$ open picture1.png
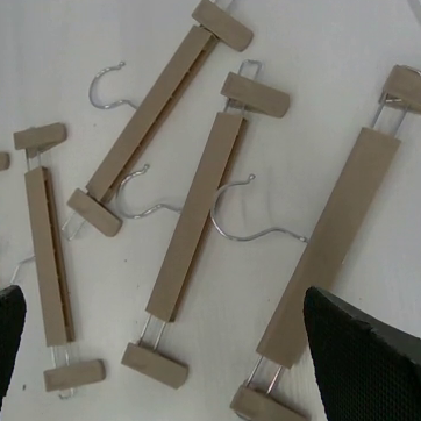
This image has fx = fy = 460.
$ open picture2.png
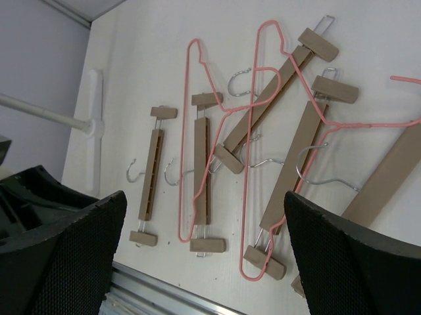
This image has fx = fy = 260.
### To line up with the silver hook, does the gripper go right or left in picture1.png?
left

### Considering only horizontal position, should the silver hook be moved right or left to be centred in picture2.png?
left

